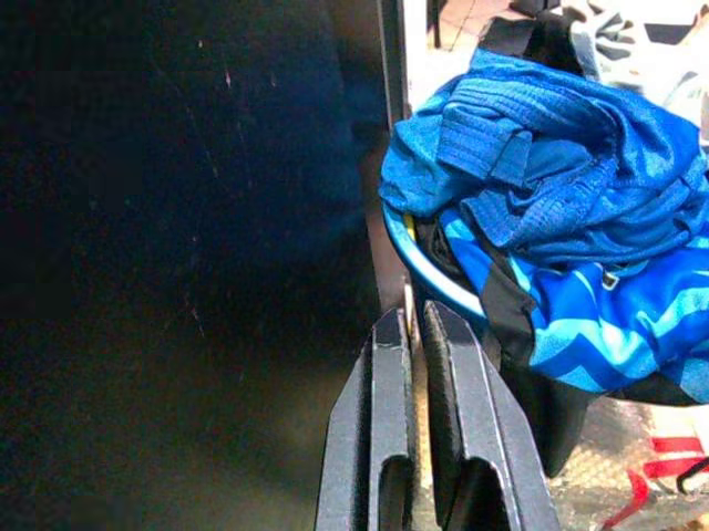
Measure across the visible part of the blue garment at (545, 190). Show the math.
True span ≈ 13.5 cm
Edges: (526, 256), (580, 79)
Apparent span = sqrt((580 - 526)^2 + (256 - 79)^2) = 185 px
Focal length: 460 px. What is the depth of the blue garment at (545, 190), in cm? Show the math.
Depth = focal length * true span / apparent span = 460 * 13.5 / 185 = 33.6 cm
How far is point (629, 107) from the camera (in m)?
0.32
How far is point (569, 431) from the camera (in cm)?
35.1
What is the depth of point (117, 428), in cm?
15.3
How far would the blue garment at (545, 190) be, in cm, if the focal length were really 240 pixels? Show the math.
Depth = focal length * true span / apparent span = 240 * 13.5 / 185 = 17.5 cm
